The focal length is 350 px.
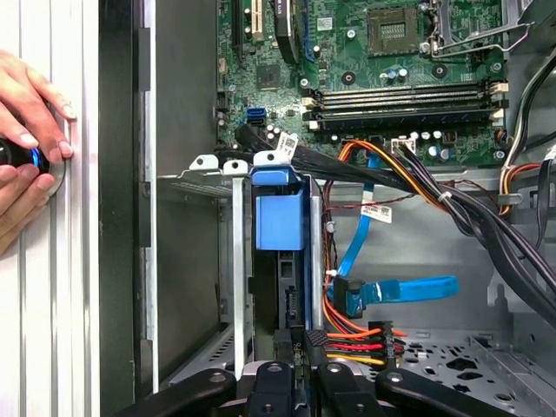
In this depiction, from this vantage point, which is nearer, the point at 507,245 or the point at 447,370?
the point at 507,245

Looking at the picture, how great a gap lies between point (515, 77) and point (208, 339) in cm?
33.3

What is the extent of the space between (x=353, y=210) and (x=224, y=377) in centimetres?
22.9

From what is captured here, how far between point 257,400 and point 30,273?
0.389 metres

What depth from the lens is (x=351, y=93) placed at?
0.964 ft

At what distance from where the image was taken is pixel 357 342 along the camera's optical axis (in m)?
0.168

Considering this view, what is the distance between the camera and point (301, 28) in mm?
274

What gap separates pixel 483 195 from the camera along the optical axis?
285 mm

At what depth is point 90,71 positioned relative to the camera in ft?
1.207

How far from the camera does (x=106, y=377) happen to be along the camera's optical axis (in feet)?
0.528

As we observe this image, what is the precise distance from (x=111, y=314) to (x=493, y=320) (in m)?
0.297

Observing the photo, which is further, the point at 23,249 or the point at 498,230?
the point at 23,249

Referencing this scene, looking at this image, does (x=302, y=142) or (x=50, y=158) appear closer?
(x=302, y=142)

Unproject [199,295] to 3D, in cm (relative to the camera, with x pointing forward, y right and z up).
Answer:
(26.8, -5.9, -6.5)

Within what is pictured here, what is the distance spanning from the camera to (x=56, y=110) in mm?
365

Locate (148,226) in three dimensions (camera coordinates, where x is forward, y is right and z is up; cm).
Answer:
(16.7, -6.1, -0.7)

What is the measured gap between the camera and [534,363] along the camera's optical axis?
0.813 feet

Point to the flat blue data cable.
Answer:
[404,291]
